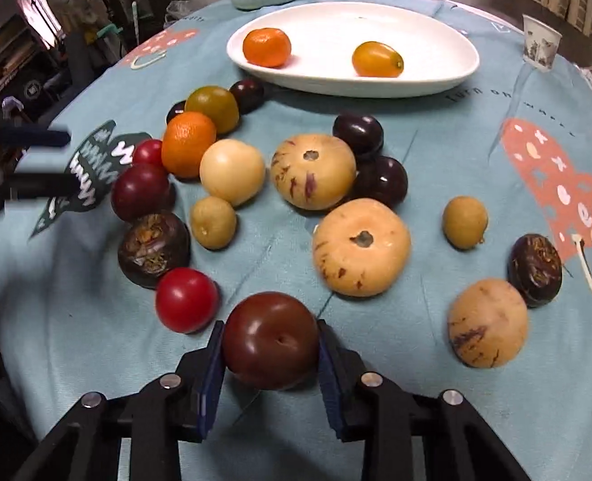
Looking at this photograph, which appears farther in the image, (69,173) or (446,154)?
(446,154)

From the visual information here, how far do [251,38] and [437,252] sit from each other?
0.233 metres

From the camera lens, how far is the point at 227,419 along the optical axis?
106 millimetres

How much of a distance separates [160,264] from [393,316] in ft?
0.392

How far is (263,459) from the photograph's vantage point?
0.315 ft

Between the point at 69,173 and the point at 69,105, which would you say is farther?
the point at 69,105

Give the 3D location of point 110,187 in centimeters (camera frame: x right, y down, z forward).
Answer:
(-15.0, -4.6, 18.7)

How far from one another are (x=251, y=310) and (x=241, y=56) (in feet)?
0.790

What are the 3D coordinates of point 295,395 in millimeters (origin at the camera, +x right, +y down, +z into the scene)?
(1, 69, 110)

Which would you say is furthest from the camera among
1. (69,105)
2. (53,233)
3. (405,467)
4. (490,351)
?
(69,105)

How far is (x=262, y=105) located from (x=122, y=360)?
21.1cm

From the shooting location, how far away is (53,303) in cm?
14.3

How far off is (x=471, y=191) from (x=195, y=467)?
0.721 ft

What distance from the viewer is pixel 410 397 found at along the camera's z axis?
0.070 m

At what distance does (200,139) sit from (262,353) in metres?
0.129

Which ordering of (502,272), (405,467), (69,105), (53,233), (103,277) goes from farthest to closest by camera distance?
(69,105) > (53,233) > (103,277) > (502,272) > (405,467)

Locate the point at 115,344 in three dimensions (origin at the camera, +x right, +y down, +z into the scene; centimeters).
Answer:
(-10.3, 5.9, 12.6)

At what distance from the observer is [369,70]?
17.7 cm

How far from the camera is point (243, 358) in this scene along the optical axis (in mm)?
92

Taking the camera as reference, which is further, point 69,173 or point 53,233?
point 53,233

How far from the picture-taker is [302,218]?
153mm

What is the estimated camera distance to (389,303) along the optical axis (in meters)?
0.127

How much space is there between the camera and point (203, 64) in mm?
267
